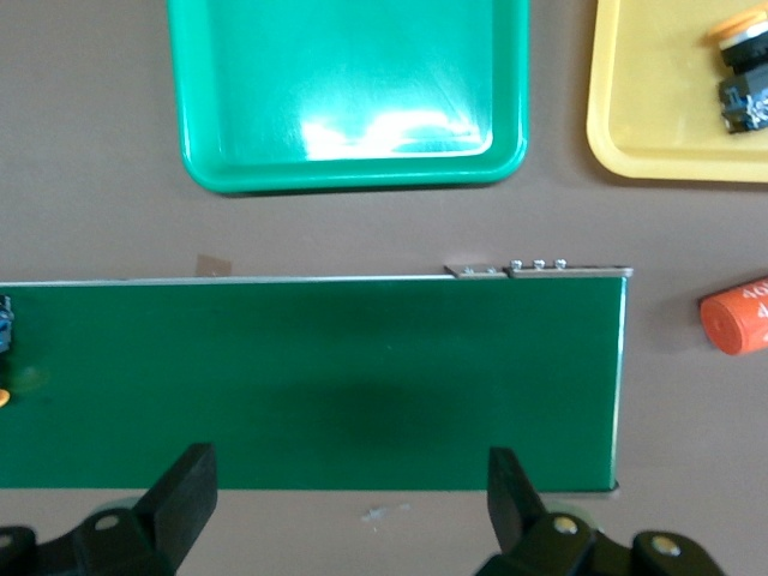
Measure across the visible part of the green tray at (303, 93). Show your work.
Actual size ≈ 25.2 cm
Opposite edges: (177, 96), (527, 96)
Apparent size = 527 - 177 = 350 px
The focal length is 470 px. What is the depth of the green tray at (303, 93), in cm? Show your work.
Depth = focal length * actual size / apparent size = 470 * 25.2 / 350 = 33.8 cm
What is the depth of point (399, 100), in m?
0.35
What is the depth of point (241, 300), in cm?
30.9
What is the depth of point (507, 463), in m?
0.13
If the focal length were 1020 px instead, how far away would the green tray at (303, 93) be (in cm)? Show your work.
Depth = focal length * actual size / apparent size = 1020 * 25.2 / 350 = 73.4 cm
